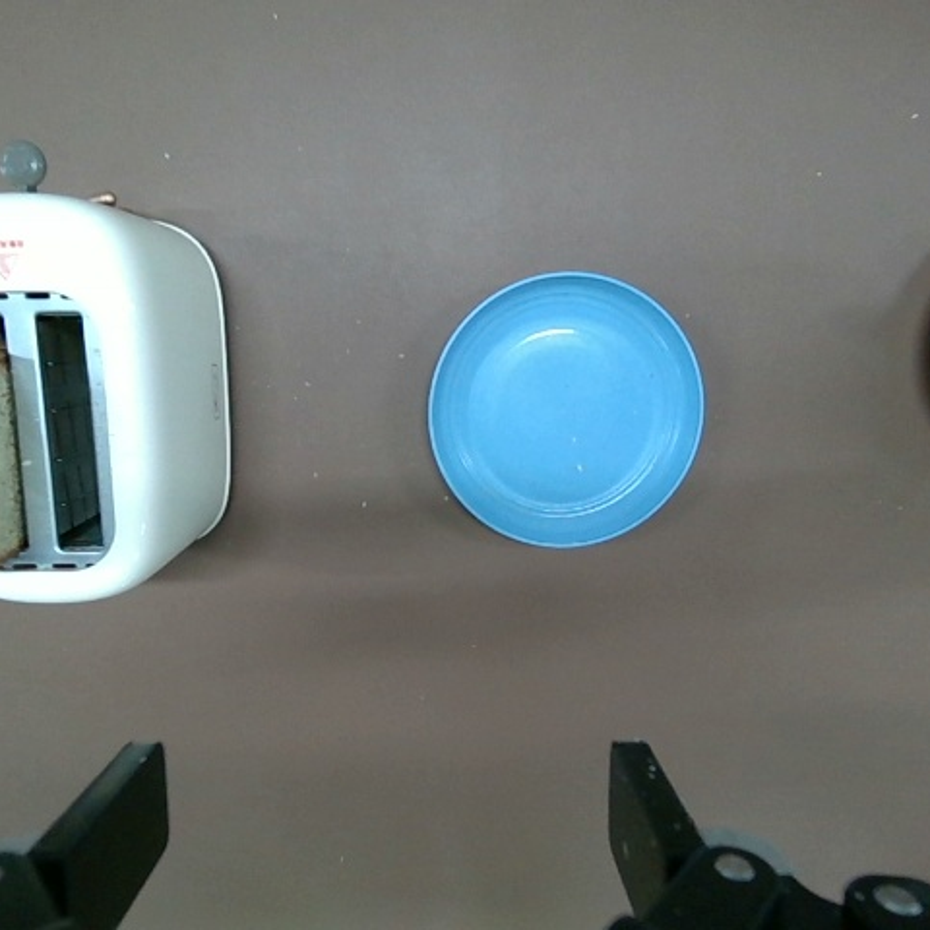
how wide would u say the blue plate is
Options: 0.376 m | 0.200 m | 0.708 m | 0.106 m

0.200 m

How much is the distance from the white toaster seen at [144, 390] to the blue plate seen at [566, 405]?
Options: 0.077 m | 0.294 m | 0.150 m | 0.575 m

0.294 m

